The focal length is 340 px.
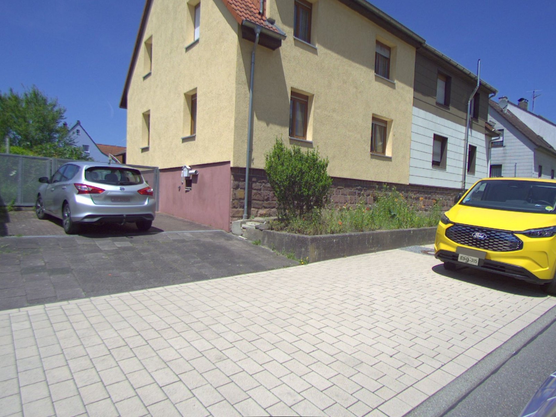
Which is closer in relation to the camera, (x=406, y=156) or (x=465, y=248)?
(x=465, y=248)

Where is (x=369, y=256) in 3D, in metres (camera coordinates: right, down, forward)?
(2.08, 1.05, 7.84)

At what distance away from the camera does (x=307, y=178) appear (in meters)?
8.00

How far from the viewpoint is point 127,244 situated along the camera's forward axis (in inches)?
277

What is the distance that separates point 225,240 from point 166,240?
1.35 metres

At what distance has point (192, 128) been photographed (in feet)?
37.6

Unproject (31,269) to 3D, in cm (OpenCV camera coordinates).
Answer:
(-363, 86, 517)

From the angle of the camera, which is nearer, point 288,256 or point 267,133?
point 288,256

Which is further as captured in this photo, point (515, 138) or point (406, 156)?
point (515, 138)

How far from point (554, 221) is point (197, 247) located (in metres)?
6.46

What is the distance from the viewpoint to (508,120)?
1078 inches

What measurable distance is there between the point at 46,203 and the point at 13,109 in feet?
64.4

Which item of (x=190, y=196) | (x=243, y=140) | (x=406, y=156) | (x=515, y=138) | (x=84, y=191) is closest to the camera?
(x=84, y=191)

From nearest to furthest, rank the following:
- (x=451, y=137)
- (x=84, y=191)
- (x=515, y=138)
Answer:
(x=84, y=191) < (x=451, y=137) < (x=515, y=138)

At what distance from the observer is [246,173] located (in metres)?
9.18

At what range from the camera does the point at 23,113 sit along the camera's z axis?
23.4 meters

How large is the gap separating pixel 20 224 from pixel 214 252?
459 centimetres

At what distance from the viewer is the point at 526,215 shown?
5.64 metres

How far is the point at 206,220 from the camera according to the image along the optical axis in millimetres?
10101

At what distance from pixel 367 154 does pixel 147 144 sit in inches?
355

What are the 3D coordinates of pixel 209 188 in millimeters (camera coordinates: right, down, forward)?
(-1967, -563, 9964)

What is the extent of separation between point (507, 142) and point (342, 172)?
75.6 ft

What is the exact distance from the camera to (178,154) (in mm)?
11531
